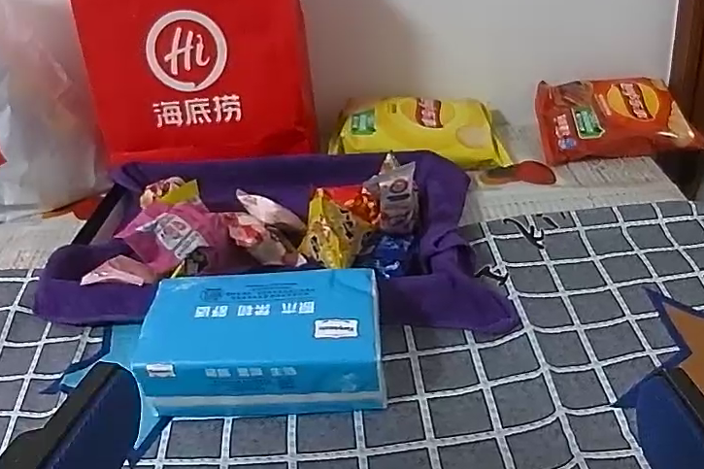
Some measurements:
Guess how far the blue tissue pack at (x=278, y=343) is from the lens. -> 34.6 cm
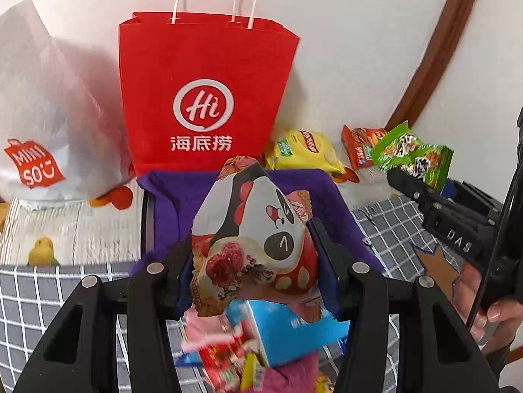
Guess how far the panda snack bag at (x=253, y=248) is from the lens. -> 7.9 cm
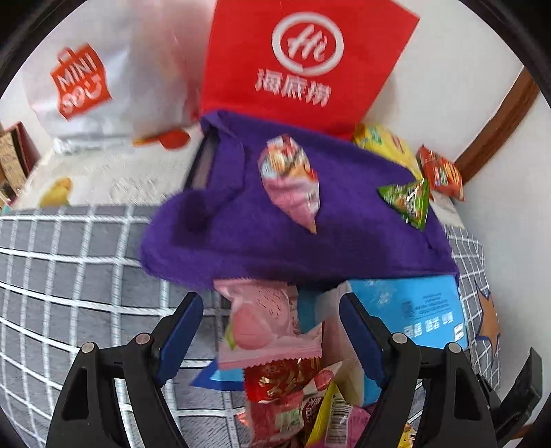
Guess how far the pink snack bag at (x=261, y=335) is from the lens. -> 9.8 cm
